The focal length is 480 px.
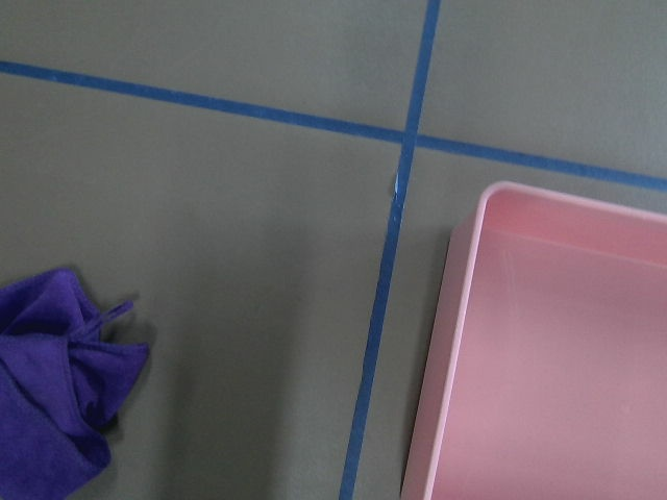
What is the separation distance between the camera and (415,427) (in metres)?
0.355

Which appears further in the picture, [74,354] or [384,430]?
[384,430]

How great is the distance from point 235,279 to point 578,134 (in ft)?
0.973

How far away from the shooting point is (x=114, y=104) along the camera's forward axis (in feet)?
1.270

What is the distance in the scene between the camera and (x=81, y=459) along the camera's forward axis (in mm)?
331

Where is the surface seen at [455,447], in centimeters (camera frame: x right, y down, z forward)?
(9.1, 15.0, 36.3)

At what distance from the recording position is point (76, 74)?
389 mm

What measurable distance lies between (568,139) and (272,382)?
30.3 cm

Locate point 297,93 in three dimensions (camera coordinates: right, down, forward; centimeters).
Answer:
(-3.0, -12.5, 38.7)

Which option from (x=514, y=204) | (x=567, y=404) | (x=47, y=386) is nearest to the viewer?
(x=514, y=204)

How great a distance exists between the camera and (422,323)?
37.4cm

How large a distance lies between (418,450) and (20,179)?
366 millimetres

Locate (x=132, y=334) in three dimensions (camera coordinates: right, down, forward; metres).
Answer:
(-0.157, 0.067, 0.376)

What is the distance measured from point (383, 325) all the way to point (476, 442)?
0.365 feet

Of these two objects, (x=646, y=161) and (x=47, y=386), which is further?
(x=646, y=161)

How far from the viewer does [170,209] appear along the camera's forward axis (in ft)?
1.251

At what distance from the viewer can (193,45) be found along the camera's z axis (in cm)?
39.0

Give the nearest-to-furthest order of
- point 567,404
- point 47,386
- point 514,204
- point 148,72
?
point 514,204
point 47,386
point 567,404
point 148,72

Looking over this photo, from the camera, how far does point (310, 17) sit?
0.392 m

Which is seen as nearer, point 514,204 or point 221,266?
point 514,204

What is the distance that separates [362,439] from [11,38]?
16.83 inches

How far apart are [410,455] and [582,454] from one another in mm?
130

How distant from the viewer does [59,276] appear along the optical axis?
363 mm
